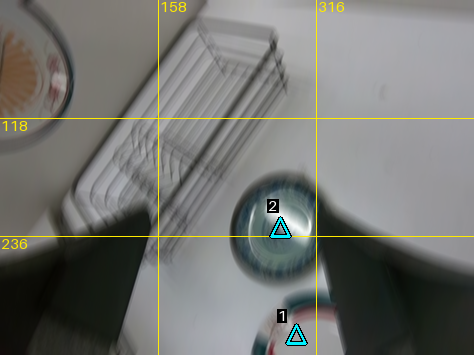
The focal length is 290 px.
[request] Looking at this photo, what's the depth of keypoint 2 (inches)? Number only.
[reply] 16.5
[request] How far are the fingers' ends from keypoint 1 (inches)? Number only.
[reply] 10.9
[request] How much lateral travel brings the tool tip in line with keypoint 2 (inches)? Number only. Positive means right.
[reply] 2.3
